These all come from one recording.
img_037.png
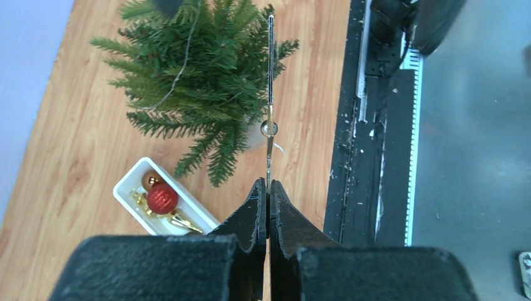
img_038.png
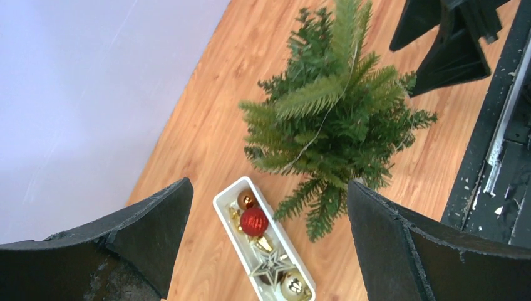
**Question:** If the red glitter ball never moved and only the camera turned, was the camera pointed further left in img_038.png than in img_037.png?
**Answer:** yes

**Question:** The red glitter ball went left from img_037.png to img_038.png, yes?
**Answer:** no

